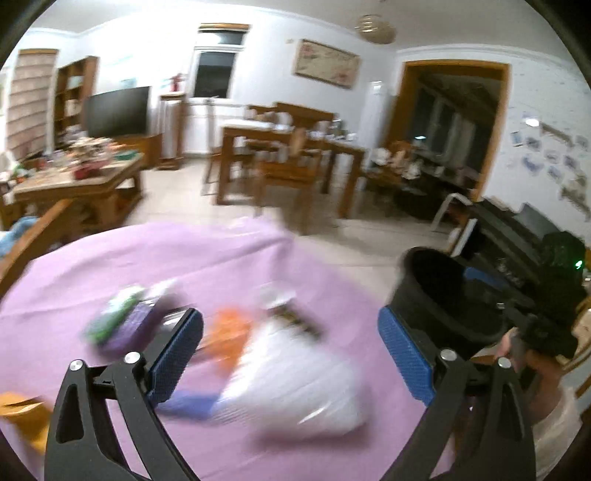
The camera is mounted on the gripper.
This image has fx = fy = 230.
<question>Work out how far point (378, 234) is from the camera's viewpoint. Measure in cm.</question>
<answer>around 226.2 cm</answer>
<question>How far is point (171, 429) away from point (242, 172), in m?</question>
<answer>around 2.840 m</answer>
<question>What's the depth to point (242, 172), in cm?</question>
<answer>around 269.4 cm</answer>
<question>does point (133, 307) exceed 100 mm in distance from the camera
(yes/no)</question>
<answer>yes</answer>
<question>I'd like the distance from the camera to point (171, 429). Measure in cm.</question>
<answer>around 11.8 cm</answer>
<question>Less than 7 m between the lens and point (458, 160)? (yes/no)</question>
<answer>yes</answer>
